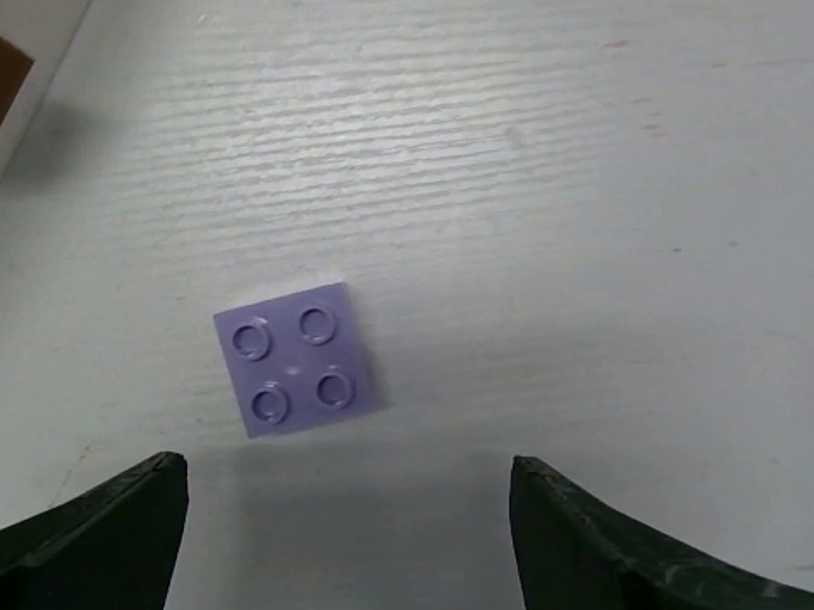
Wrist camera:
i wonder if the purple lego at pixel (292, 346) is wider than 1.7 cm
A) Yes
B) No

A

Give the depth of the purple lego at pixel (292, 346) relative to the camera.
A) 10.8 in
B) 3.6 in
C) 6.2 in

C

